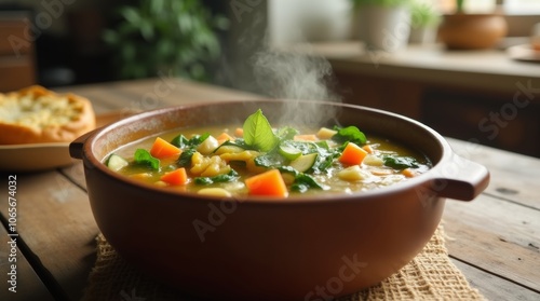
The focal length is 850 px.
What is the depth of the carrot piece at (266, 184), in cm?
61.8
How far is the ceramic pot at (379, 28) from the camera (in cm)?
164.2
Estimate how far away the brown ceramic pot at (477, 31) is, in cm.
163.7
